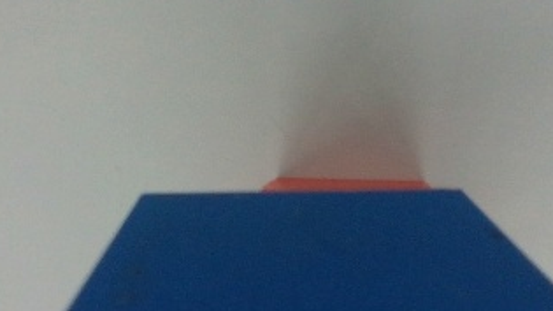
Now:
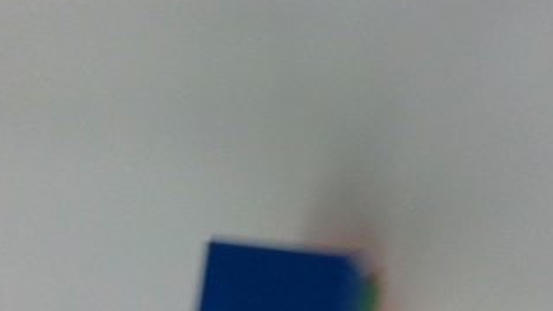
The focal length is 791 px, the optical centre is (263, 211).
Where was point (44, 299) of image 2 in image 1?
out of view
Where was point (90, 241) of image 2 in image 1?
out of view
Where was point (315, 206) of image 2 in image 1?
[308, 54]
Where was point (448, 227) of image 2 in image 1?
[521, 59]
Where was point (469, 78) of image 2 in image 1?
out of view
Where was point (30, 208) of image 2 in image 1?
out of view
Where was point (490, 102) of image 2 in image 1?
out of view
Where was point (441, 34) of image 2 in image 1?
out of view
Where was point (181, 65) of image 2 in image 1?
out of view
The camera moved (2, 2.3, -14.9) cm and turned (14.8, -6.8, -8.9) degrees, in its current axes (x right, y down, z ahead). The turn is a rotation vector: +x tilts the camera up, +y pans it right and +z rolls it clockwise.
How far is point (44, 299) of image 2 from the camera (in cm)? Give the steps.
In image 1: out of view, so can't triangulate
Depth ~ 41.4 cm
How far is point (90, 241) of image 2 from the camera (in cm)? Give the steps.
In image 1: out of view, so can't triangulate
Depth ~ 41.6 cm
